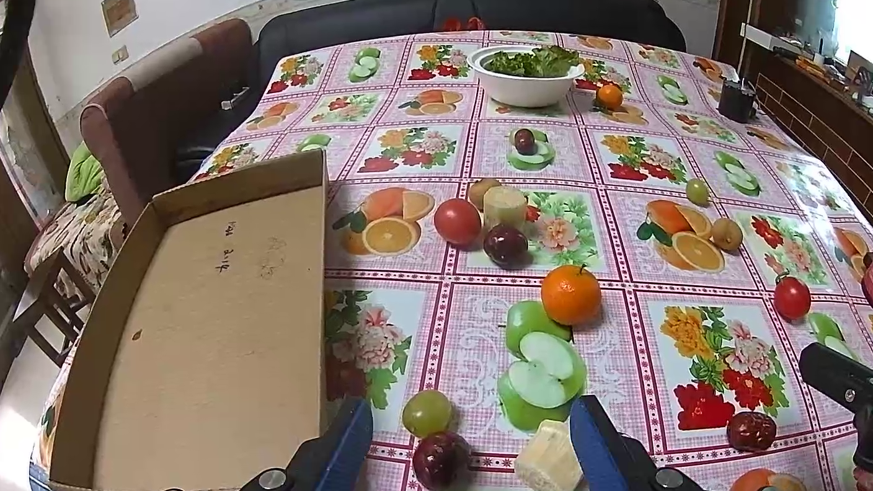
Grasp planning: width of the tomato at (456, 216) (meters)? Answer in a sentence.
The tomato at (456, 216) is approximately 0.035 m in width.
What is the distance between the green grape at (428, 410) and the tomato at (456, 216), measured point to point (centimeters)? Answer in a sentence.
The tomato at (456, 216) lies at a distance from the green grape at (428, 410) of about 14.1 cm.
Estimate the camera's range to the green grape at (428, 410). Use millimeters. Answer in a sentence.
The camera sees the green grape at (428, 410) at a depth of 178 mm.
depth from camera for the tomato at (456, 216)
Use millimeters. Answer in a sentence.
The z-distance from the camera to the tomato at (456, 216) is 263 mm.
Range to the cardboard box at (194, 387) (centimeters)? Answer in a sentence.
The cardboard box at (194, 387) appears at a camera distance of 19.4 cm.
